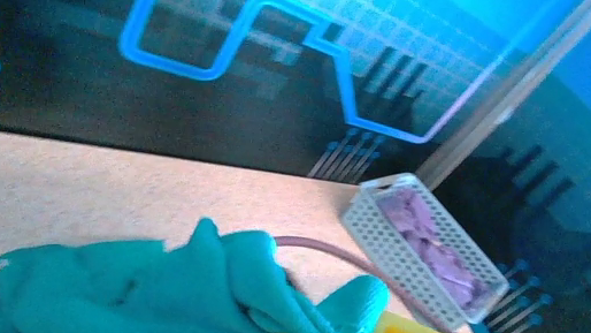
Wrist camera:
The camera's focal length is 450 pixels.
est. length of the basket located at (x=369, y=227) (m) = 0.298
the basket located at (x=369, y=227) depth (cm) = 77.8
